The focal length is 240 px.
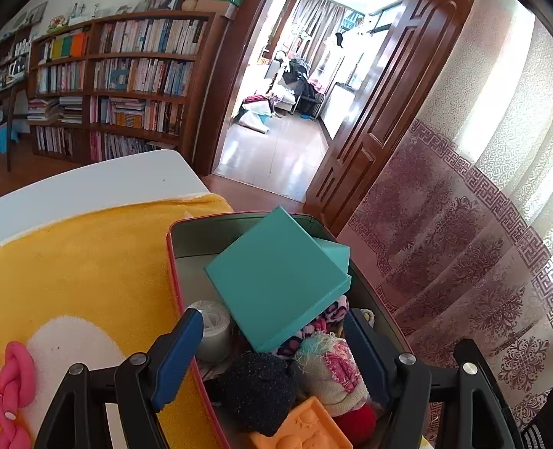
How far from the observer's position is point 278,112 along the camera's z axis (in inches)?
147.37

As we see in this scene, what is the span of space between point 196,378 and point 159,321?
0.297ft

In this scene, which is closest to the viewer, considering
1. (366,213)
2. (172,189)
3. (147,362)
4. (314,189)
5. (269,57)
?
(147,362)

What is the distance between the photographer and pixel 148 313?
0.610 ft

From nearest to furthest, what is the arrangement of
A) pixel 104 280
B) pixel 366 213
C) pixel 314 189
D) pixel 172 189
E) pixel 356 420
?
pixel 356 420 → pixel 104 280 → pixel 172 189 → pixel 366 213 → pixel 314 189

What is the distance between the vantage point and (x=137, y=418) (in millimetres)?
38

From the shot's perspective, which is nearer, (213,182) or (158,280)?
(158,280)

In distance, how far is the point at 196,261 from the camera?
9.74 inches

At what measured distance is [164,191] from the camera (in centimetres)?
33.2

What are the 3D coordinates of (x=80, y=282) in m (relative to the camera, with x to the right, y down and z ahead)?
(-0.206, 0.053, 0.176)

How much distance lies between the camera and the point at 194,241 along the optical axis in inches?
9.25

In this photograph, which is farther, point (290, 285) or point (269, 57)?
point (269, 57)

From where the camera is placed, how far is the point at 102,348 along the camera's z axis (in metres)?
0.142

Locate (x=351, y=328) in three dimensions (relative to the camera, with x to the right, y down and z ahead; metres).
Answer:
(0.036, 0.048, 0.099)

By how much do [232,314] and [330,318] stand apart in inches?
3.67

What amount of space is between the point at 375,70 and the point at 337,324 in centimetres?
141.2

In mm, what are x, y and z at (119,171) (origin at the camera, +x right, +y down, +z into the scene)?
(-272, -101, 338)

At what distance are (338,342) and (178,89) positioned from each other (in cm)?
139.0

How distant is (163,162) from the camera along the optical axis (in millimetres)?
395

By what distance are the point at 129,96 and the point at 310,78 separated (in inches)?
134.73

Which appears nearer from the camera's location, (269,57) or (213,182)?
(213,182)

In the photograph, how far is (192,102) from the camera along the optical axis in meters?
1.117

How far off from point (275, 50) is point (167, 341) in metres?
4.575
